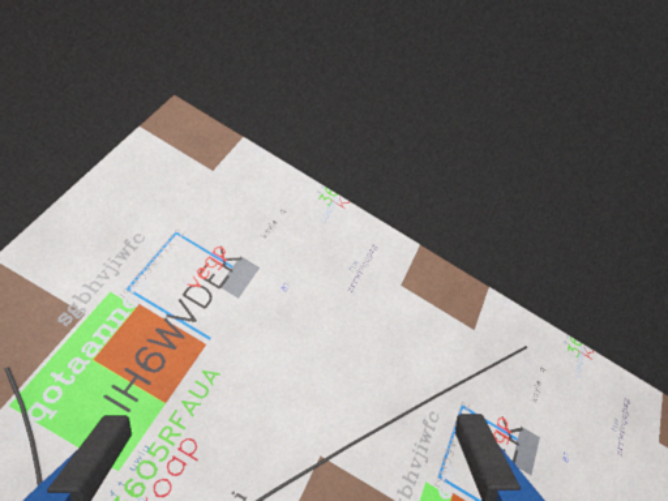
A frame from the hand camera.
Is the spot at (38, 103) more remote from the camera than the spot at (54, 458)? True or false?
true
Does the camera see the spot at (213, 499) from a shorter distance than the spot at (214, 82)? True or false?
true
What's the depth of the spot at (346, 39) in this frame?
5.1 feet
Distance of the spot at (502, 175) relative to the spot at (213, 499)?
4.7 feet
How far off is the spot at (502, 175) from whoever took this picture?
4.9 feet
